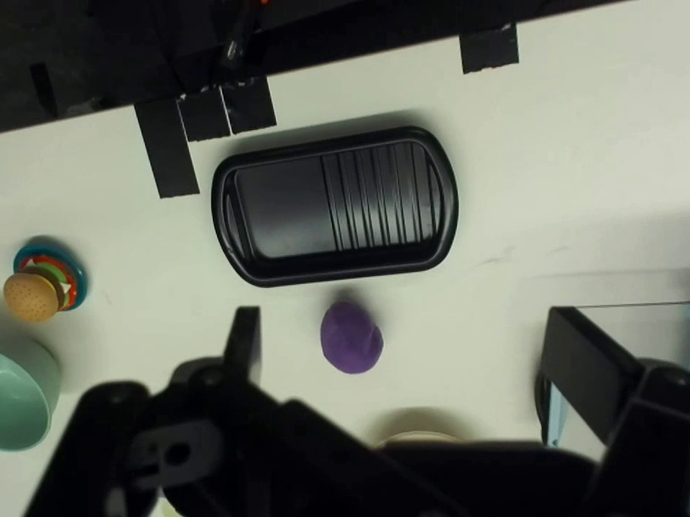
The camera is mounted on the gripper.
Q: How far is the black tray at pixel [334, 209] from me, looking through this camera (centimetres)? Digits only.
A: 57.7
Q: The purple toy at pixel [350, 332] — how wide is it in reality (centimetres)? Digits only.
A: 7.8
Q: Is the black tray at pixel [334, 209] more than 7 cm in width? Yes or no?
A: yes
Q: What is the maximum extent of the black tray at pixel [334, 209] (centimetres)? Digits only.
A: 26.1
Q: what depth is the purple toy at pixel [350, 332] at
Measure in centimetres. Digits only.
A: 58.2
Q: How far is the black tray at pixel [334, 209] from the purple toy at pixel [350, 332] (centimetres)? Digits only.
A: 13.8
